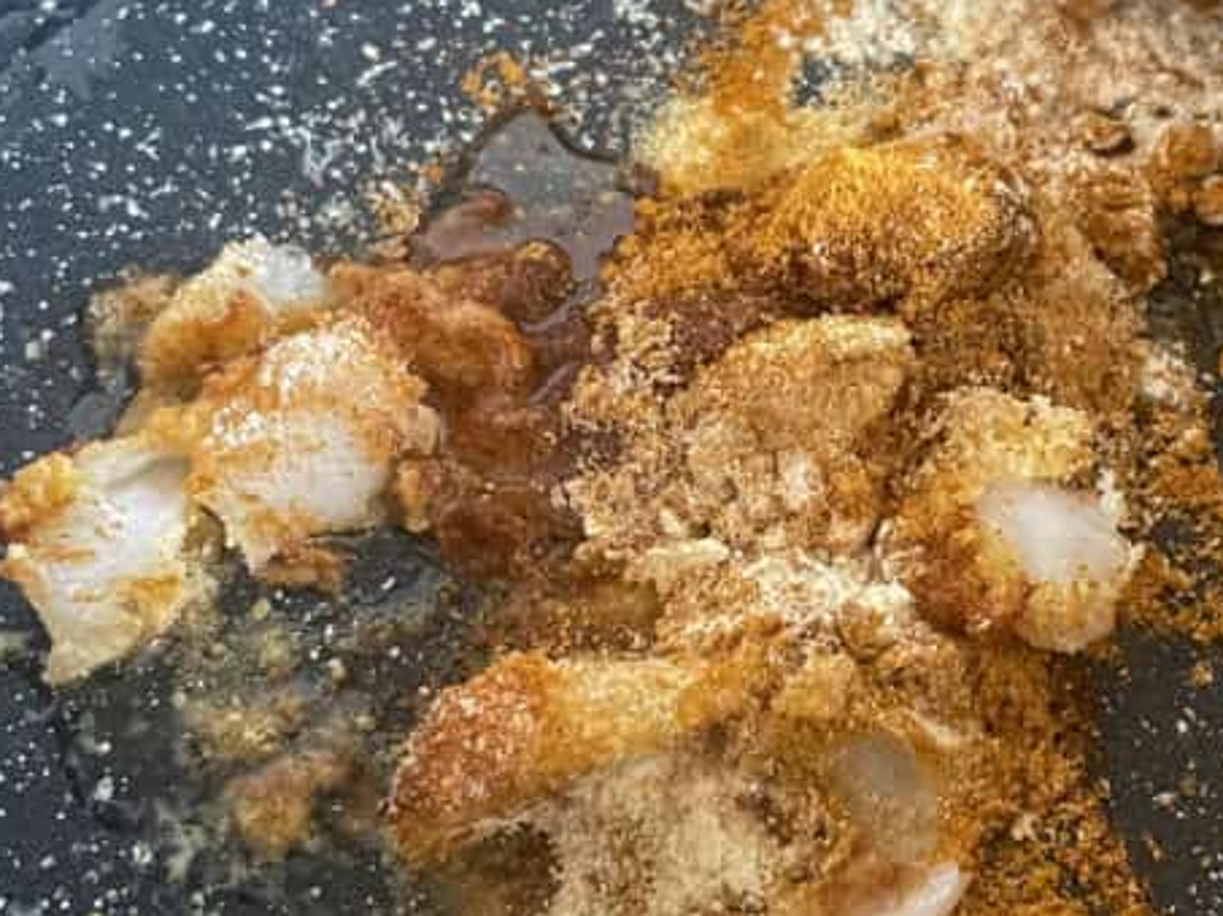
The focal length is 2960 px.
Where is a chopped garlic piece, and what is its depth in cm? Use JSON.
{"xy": [303, 441], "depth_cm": 32.0}
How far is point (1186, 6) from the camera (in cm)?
35.4
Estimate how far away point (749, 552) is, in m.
0.311
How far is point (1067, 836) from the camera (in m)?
0.311
